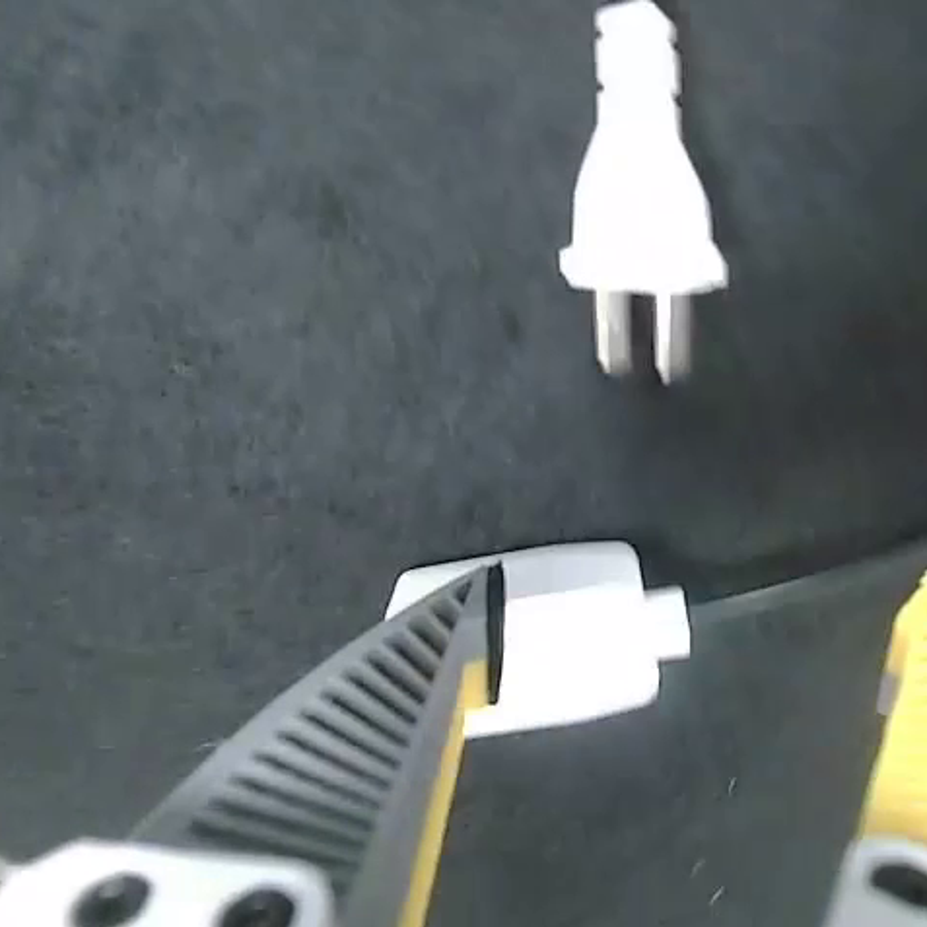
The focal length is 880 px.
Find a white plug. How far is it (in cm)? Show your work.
Location: (642, 205)
Endpoints: (595, 44), (669, 383)
Size in pixels = sqrt((669 - 595)^2 + (383 - 44)^2) = 347 px
Real size ≈ 5.6 cm
Depth = focal length * real size / size in pixels = 880 * 5.6 / 347 = 14.2 cm
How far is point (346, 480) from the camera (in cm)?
16.6
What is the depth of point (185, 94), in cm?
13.4
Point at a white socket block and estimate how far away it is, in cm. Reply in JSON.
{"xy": [554, 632], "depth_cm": 16.4}
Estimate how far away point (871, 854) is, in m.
0.079
